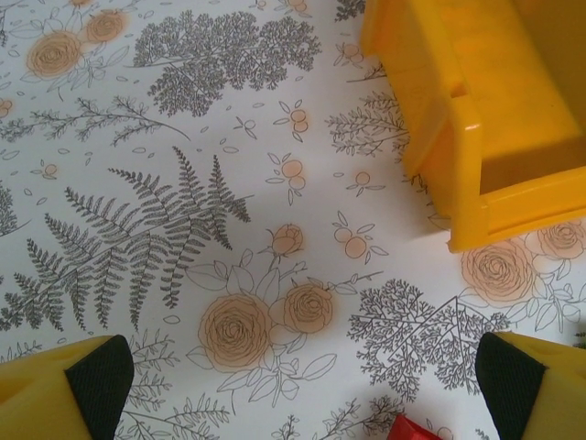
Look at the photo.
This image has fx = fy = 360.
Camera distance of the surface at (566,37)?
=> Depth: 20.7 cm.
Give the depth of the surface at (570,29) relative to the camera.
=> Estimated at 20.4 cm.
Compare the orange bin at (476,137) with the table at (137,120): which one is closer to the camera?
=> It's the orange bin.
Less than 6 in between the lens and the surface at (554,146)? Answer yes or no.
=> No
